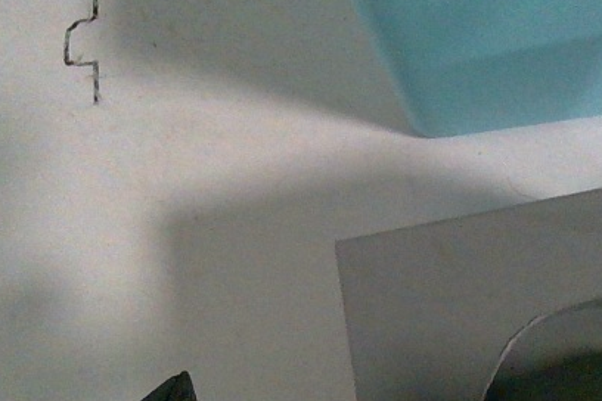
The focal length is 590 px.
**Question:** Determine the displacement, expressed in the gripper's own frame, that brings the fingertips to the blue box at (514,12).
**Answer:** right by 2.1 centimetres; up by 5.3 centimetres; forward by 5.2 centimetres

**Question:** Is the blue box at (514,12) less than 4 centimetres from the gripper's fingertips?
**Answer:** no

